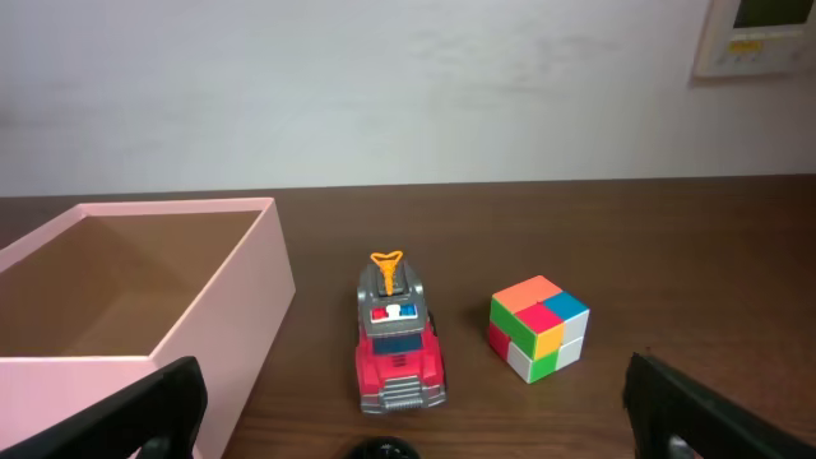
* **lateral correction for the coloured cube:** right
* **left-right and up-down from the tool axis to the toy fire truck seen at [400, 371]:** left 0.1 inches and down 4.7 inches
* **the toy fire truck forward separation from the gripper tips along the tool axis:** 5.0 inches
